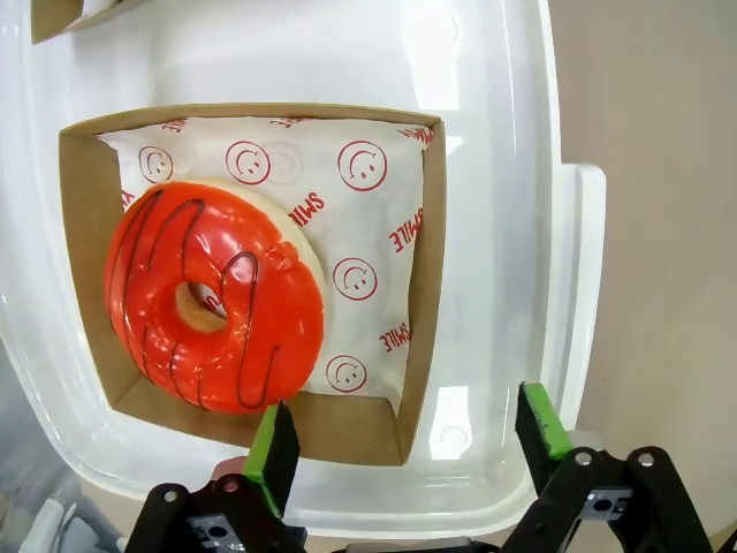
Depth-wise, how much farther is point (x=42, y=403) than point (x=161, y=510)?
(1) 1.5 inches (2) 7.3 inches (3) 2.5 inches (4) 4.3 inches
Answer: (4)
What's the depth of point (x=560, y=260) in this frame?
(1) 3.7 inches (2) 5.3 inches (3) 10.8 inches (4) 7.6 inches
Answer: (2)
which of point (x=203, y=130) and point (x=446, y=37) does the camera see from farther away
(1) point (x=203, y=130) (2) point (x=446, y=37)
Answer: (1)
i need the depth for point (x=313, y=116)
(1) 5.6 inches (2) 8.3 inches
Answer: (1)
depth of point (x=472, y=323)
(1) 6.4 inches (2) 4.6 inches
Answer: (1)
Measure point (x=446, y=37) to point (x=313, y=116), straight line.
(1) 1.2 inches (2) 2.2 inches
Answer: (2)
